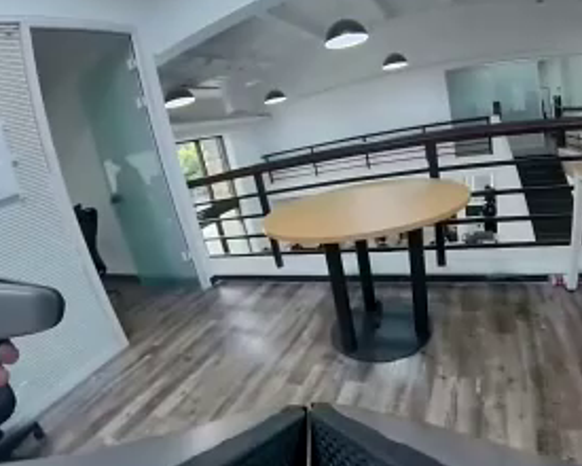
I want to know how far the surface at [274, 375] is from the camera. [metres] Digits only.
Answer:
1.547
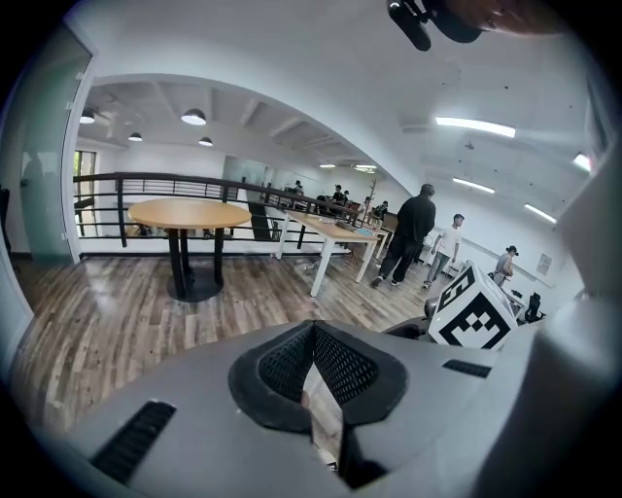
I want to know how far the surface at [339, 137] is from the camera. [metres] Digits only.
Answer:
2.073
